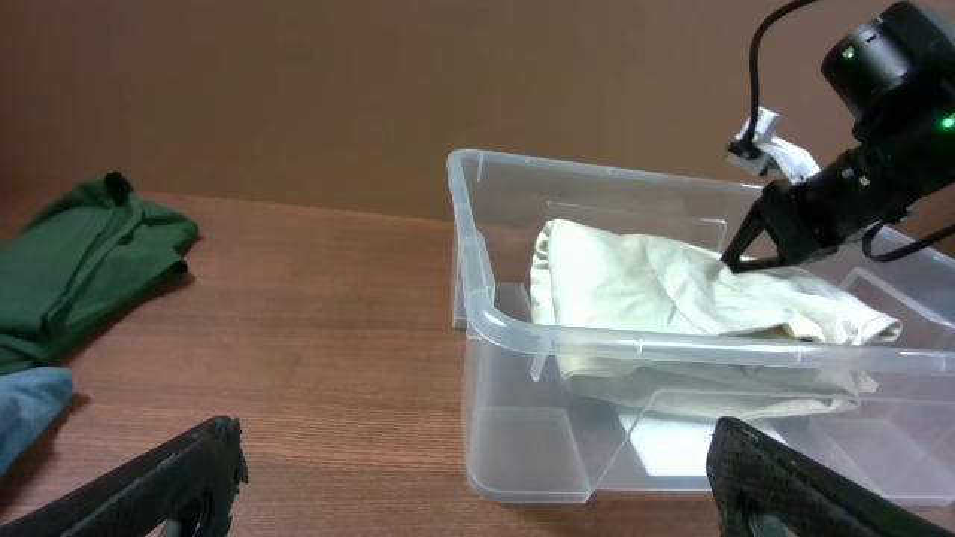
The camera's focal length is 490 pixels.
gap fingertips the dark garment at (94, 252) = 41 cm
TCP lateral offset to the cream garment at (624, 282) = Right by 11 cm
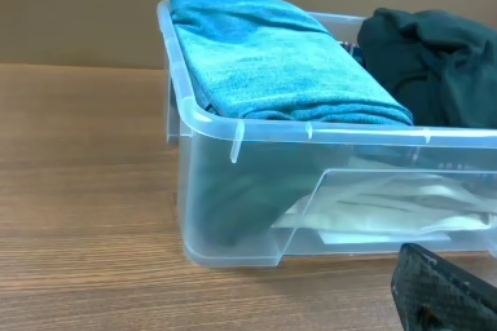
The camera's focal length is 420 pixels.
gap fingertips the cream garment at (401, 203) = 27 cm
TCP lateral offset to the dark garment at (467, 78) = Right by 23 cm
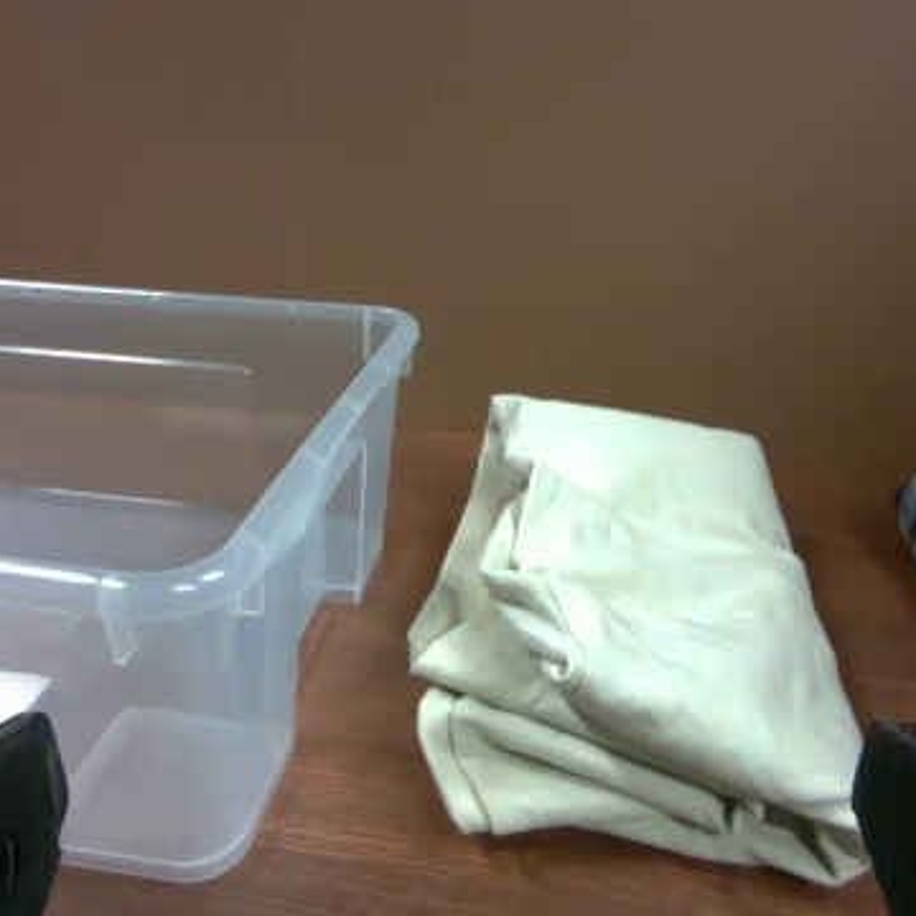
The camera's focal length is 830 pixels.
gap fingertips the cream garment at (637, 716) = 20 cm
